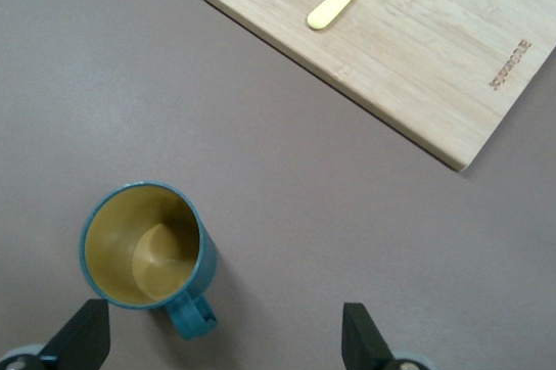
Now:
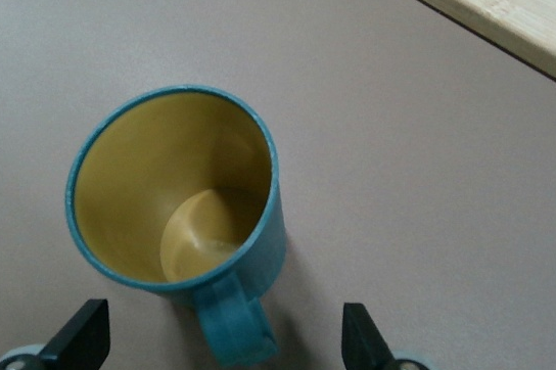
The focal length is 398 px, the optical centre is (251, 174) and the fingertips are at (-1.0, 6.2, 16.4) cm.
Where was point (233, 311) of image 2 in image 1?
[188, 311]
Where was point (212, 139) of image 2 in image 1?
[158, 200]
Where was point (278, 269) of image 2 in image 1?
[213, 273]
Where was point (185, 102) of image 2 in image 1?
[139, 190]
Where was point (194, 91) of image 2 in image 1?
[145, 185]
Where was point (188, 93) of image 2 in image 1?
[141, 186]
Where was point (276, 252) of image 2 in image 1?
[210, 268]
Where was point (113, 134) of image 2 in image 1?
[98, 216]
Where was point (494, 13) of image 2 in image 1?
[339, 76]
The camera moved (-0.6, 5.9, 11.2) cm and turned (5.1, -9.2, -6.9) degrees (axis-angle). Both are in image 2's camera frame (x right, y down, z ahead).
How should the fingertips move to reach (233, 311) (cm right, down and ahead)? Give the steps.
Match in image 1: (188, 311)
Lens distortion: small
With the camera's turn undone = (188, 311) rotated by (-5.1, 9.2, 6.9) degrees = (233, 344)
Shift in y = 344 - 311 = 33 px
Pixels from centre = 344 - 174 = 170 px
Depth = (focal length * move down - pixels from centre * move ahead) / shift = (398 * 5.9 - 170 * 11.2) / 33 = (2348.2 - 1904) / 33 = 444.2 / 33 = 13.5 cm
Right of the camera = (x - centre x) * depth / focal length = (233 - 251) * 13.5 / 398 = -0.6 cm
Down from the camera = (y - centre y) * depth / focal length = (311 - 174) * 13.5 / 398 = 4.6 cm
From the fingertips = (right, down, depth) - fingertips = (-0.6, 4.6, 13.5) - (-1.0, 6.2, 16.4) = (0.4, -1.6, -2.9) cm
Between the fingers? maybe
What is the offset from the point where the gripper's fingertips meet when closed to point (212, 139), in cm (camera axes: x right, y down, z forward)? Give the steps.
Match in image 1: (158, 200)
Lens distortion: small
With the camera's turn undone = (158, 200) rotated by (-5.1, 9.2, 6.9) degrees = (218, 227)
Shift in y = 227 - 139 = 88 px
Pixels from centre = 227 - 174 = 53 px
Depth = (focal length * move down - pixels from centre * move ahead) / shift = (398 * 5.9 - 53 * 11.2) / 88 = (2348.2 - 593.6) / 88 = 1754.6 / 88 = 19.9 cm
Right of the camera = (x - centre x) * depth / focal length = (212 - 251) * 19.9 / 398 = -1.9 cm
Down from the camera = (y - centre y) * depth / focal length = (139 - 174) * 19.9 / 398 = -1.8 cm
From the fingertips = (right, down, depth) - fingertips = (-1.9, -1.8, 19.9) - (-1.0, 6.2, 16.4) = (-0.9, -8.0, 3.5) cm
Between the fingers? no
